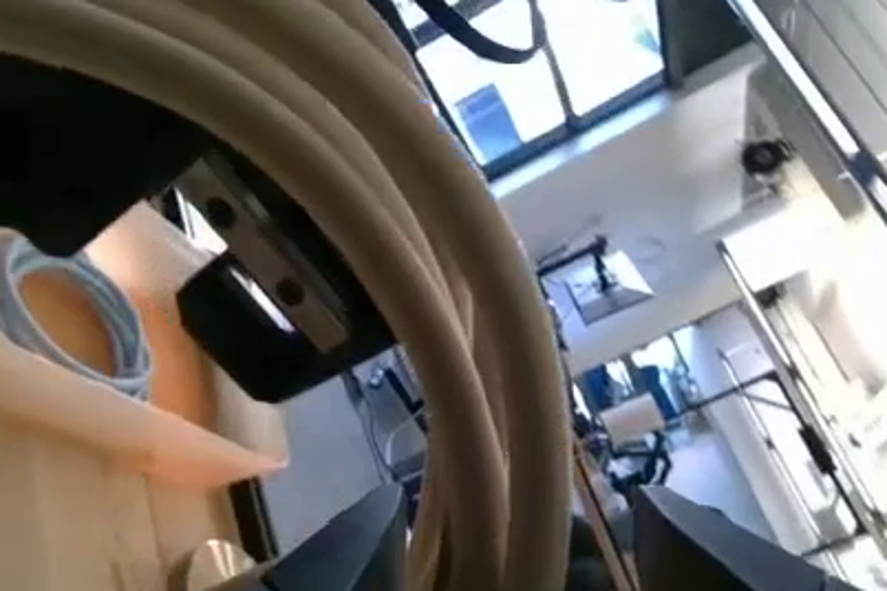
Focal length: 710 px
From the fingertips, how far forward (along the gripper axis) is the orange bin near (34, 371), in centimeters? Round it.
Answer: 25 centimeters.
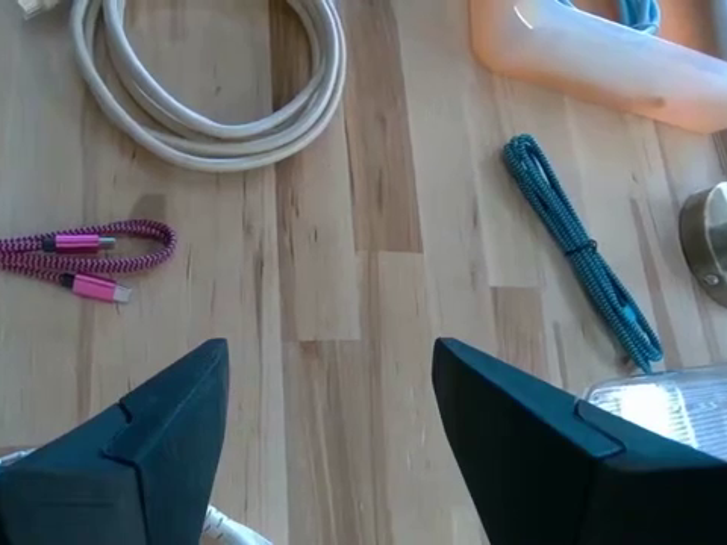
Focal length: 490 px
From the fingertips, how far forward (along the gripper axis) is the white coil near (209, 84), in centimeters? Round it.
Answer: 20 centimeters.
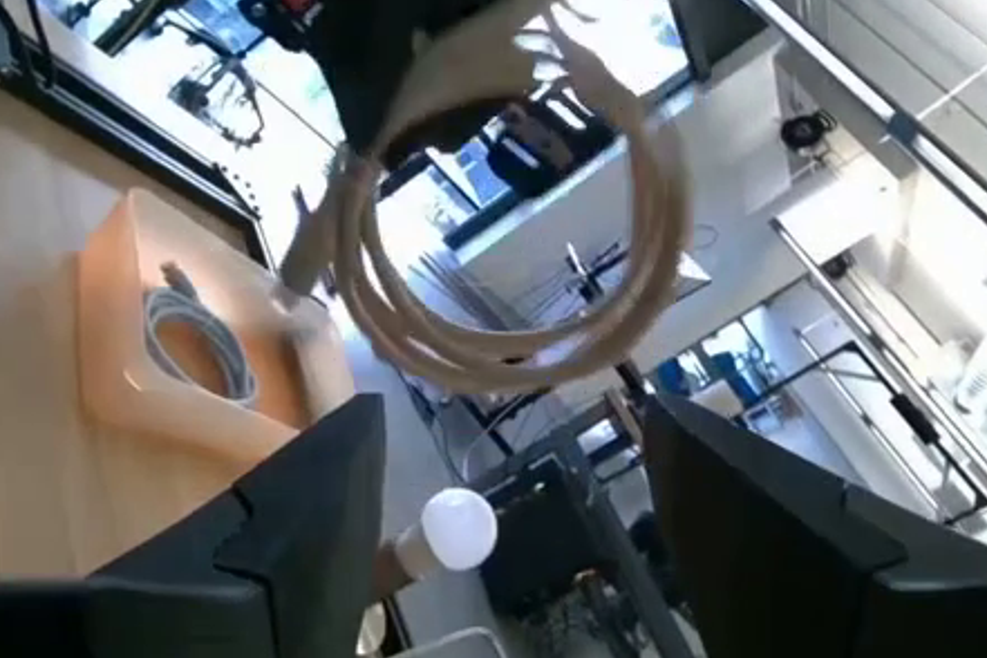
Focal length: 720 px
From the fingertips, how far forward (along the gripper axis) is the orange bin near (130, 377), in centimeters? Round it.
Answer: 31 centimeters.
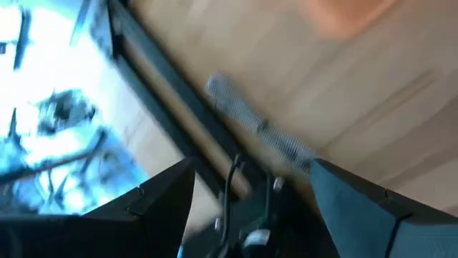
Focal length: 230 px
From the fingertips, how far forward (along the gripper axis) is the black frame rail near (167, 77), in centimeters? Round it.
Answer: 21 centimeters.
